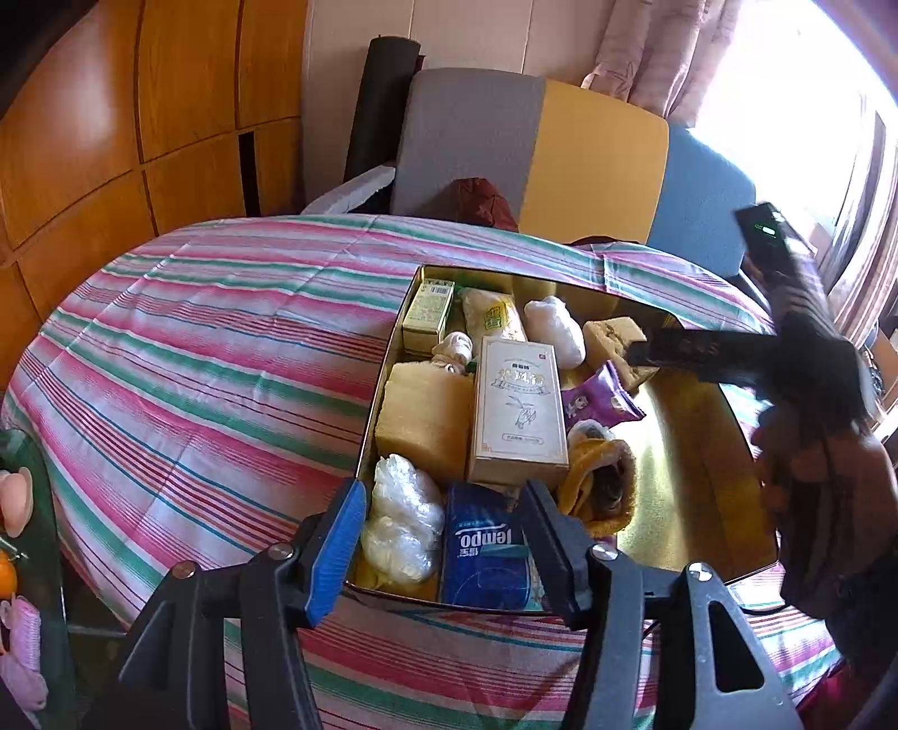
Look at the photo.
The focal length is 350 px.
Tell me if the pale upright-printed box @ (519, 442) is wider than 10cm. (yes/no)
No.
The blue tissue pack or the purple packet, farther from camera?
purple packet
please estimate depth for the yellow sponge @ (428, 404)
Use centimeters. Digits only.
21
